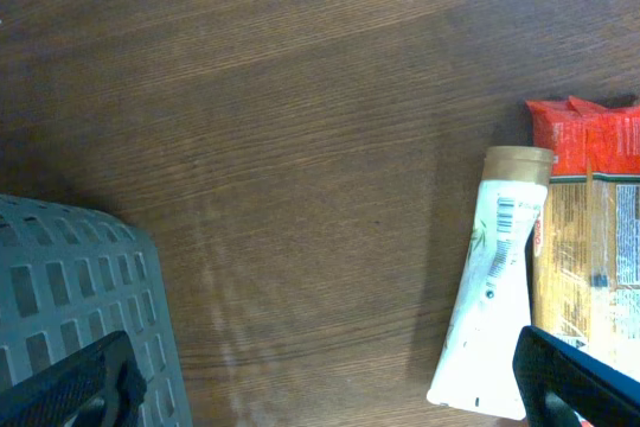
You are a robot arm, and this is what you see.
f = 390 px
fingertip-to-tube at pixel (474, 386) displacement = right by 11.9 cm, down by 18.7 cm, forward by 14.6 cm
remaining gripper advance to the grey slotted basket at pixel (56, 278) = 10.9 cm
the gold cap at pixel (513, 164) horizontal side vs hand = right
required lateral move for the grey slotted basket at pixel (56, 278) = left
tool tip to the gold cap at pixel (513, 164) along axis = 20.1 cm
